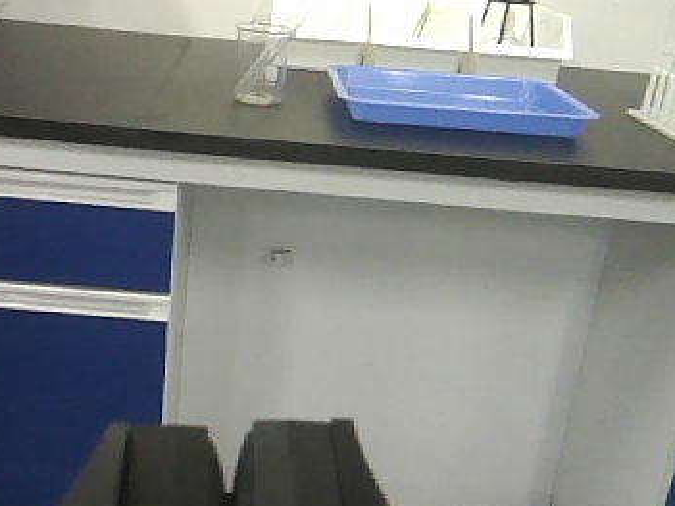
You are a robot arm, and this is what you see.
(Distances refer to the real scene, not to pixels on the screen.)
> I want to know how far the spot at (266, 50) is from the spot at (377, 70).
0.24 m.
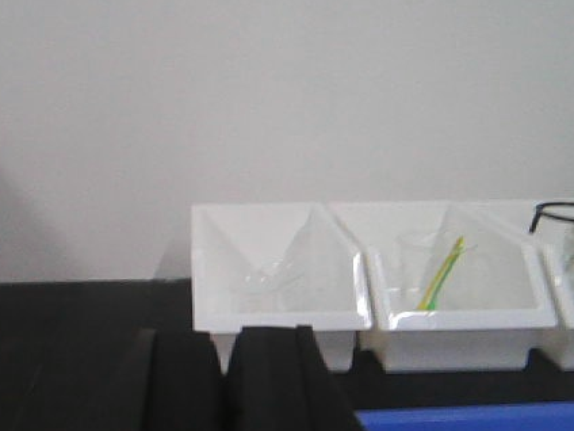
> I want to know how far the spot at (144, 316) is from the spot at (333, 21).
0.41 m.
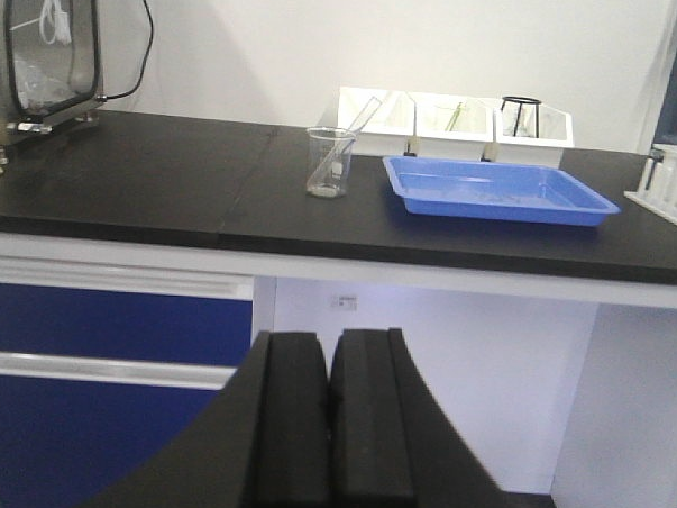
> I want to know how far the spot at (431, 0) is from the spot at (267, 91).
0.44 m.
